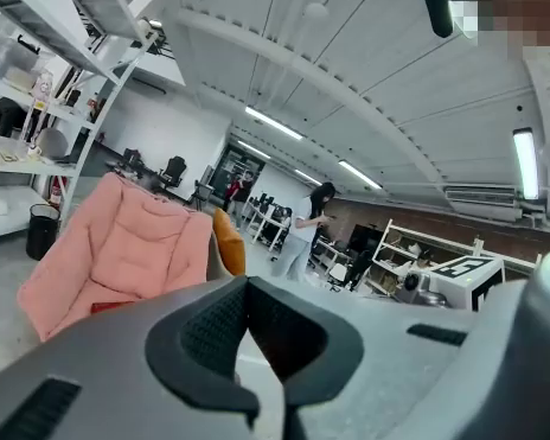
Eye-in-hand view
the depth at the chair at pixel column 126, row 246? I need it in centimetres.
Its depth is about 69.3cm.
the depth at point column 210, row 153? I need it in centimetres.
Its depth is about 432.9cm.
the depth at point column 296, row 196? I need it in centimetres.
Its depth is about 520.2cm.
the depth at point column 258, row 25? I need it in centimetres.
Its depth is about 133.9cm.
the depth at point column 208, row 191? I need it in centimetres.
Its depth is about 456.5cm.
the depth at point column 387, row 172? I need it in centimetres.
Its depth is about 381.9cm.
